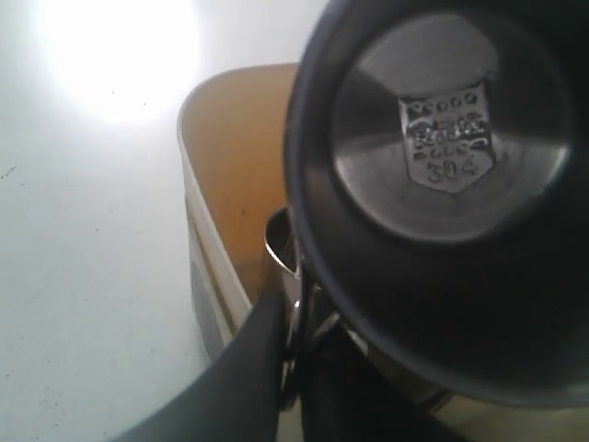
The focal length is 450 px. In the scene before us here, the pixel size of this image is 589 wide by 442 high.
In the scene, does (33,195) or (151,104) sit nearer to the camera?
(33,195)

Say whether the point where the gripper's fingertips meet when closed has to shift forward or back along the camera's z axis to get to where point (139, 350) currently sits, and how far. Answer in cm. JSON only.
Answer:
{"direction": "forward", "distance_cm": 14.0}

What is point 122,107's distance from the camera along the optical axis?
1.353 feet

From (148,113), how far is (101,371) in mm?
238

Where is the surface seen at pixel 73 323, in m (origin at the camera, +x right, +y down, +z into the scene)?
(-0.128, 0.071, 0.266)

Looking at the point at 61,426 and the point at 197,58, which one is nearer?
the point at 61,426

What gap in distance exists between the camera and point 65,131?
1.248ft

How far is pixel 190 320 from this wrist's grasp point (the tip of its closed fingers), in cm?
17.4

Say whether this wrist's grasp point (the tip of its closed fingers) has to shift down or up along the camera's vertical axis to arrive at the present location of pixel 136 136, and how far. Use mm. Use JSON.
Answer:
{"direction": "up", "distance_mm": 87}

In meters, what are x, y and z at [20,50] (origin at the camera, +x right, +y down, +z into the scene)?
(-0.270, -0.150, 0.454)

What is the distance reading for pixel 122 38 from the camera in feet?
1.62

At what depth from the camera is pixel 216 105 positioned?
0.24m

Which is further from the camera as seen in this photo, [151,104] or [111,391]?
[151,104]

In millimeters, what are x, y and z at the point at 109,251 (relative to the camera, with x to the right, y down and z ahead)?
(-123, 33, 304)

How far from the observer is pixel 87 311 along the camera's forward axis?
0.27 meters

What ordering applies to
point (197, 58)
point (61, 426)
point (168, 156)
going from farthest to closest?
point (197, 58), point (168, 156), point (61, 426)

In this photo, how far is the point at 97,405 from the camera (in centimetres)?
23.6

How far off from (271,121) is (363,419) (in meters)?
0.22

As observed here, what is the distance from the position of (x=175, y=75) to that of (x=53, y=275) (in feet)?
0.81

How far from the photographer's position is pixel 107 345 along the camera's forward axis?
260mm

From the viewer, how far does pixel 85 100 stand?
41.1 cm

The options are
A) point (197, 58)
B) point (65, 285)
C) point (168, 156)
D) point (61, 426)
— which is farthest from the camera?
point (197, 58)

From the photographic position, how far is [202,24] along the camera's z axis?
542 mm

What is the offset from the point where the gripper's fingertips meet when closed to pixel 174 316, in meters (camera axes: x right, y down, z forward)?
(-0.072, 0.038, 0.157)

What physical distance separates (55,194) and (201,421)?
31.5 cm

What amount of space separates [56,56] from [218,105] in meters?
0.31

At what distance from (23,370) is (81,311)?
0.136 ft
